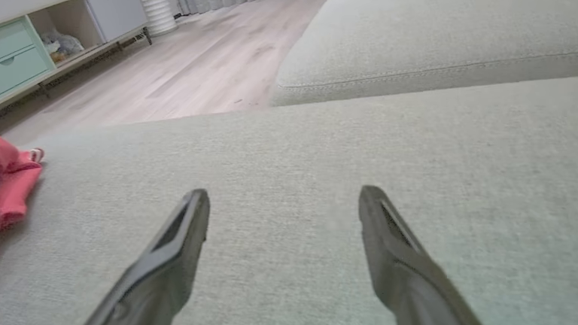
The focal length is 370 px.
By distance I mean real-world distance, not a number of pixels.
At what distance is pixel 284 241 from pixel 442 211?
0.260ft

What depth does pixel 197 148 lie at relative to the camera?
1.046 ft

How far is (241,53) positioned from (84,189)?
1840 mm

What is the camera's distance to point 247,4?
3.41 m

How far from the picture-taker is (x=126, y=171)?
1.025ft

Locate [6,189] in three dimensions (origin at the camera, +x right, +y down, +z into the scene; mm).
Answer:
(-228, 22, 291)

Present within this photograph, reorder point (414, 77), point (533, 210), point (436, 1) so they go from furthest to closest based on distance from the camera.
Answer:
point (436, 1), point (414, 77), point (533, 210)

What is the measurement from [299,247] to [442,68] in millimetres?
371

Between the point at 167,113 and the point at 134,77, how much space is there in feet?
2.65

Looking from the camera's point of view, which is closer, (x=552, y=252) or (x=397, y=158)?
(x=552, y=252)

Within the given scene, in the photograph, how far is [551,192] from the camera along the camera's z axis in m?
0.18

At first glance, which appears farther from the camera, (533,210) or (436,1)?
(436,1)

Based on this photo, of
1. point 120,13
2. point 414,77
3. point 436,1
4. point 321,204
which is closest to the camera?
point 321,204

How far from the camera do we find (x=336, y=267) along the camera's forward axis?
0.17m

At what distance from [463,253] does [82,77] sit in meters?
2.90

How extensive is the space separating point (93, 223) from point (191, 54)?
2248mm

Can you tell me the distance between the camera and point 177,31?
124.99 inches

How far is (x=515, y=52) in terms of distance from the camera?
1.445 feet

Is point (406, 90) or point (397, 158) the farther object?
point (406, 90)

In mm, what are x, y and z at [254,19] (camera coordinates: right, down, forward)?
(-259, -1065, 2780)

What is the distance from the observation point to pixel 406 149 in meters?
0.24

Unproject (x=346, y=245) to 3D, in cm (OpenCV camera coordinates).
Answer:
(2.8, 4.0, 17.8)

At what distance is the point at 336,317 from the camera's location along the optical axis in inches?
5.86
